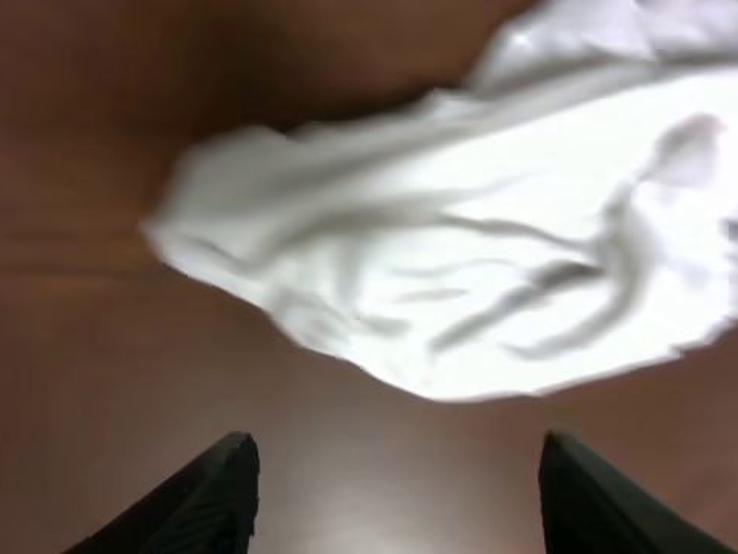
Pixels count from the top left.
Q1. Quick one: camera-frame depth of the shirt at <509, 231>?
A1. Looks like 264 millimeters.

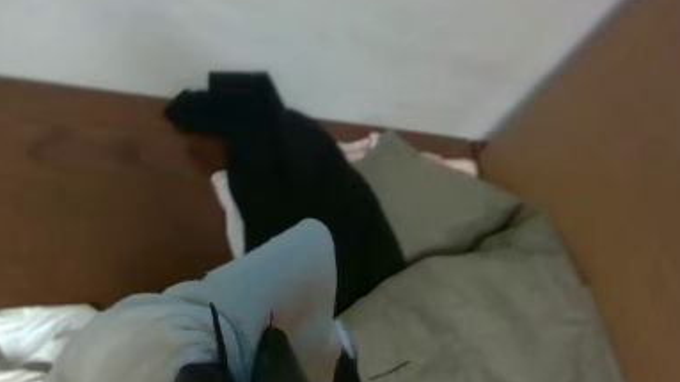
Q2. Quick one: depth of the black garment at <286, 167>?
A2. Looks like 594 millimeters.

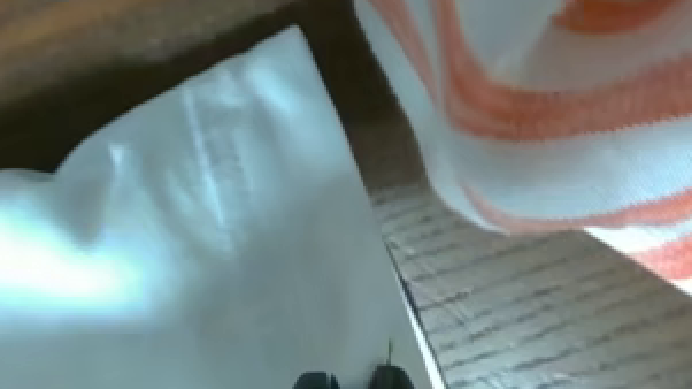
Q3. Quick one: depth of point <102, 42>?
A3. Looks like 149 millimeters.

